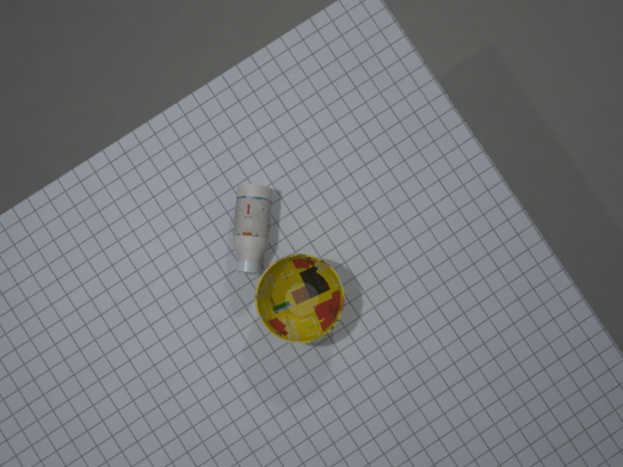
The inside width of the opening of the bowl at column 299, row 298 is 10 cm.
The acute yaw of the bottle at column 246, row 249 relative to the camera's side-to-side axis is 86 degrees.
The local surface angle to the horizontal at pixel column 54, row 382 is 0 degrees.
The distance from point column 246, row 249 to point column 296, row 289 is 9 cm.
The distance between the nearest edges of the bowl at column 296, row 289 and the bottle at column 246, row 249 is 1 cm.
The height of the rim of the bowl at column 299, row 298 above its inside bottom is 5 cm.
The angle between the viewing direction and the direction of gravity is 9 degrees.
